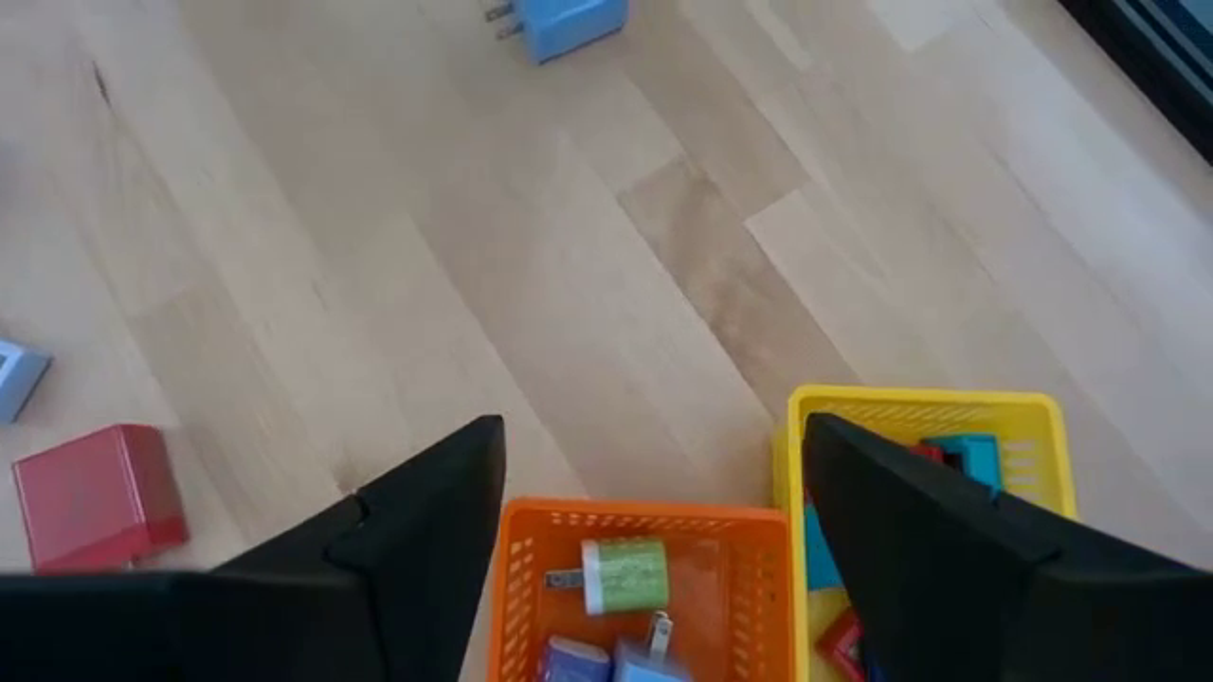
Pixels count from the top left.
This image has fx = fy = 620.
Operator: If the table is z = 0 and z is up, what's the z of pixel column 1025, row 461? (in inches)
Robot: 1.7
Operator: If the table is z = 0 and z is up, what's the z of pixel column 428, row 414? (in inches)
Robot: 0.0
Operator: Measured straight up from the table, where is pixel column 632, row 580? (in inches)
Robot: 1.3
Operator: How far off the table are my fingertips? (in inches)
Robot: 7.3
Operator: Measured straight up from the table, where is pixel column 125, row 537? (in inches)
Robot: 1.1
